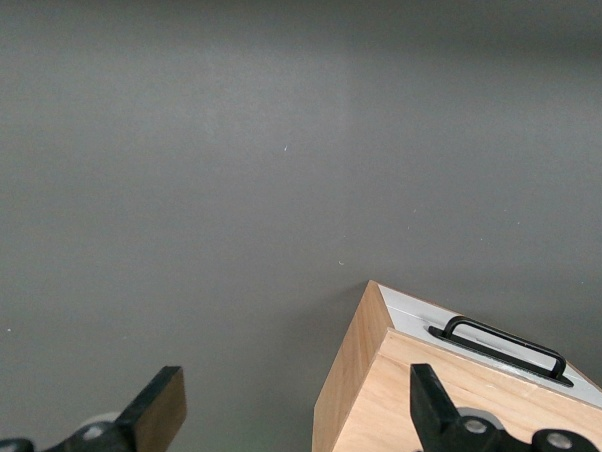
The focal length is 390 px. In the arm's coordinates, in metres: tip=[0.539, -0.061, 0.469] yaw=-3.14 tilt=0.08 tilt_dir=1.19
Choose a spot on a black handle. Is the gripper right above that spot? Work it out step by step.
Black handle: at (445, 334)
Going straight down, the gripper lands at: (325, 236)
Offset right in the image ≈ 0.156 m
Offset up in the image ≈ -0.108 m
Image right, in the arm's axes = (cos(yaw), sin(yaw)) = (cos(-3.14), sin(-3.14)) = (-1.000, -0.002)
Image up, in the arm's axes = (-sin(yaw), cos(yaw)) = (0.002, -1.000)
Move = offset right × image right + offset up × image up = 0.156 × (-1.000, -0.002) + (-0.108) × (0.002, -1.000) = (-0.156, 0.108) m
Target = tip + move = (0.539, -0.061) + (-0.156, 0.108) = (0.383, 0.047) m
Distance to move = √((-0.156)² + 0.108²) = 0.190 m
Lined up (within 0.02 m)? 0.190 ≥ 0.02, so no
